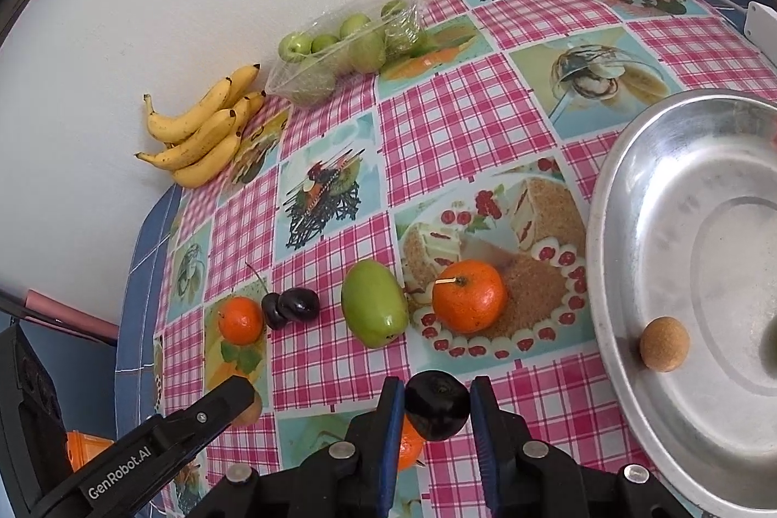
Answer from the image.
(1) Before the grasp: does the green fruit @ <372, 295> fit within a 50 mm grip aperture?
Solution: Yes
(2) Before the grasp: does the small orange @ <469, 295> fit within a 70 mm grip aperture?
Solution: Yes
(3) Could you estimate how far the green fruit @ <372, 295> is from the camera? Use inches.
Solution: Around 7.0 in
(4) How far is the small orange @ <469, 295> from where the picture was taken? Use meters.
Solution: Around 0.157 m
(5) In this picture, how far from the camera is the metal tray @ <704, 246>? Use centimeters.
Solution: Around 13.7 cm
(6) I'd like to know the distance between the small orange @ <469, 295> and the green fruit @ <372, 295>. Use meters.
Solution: Around 0.053 m
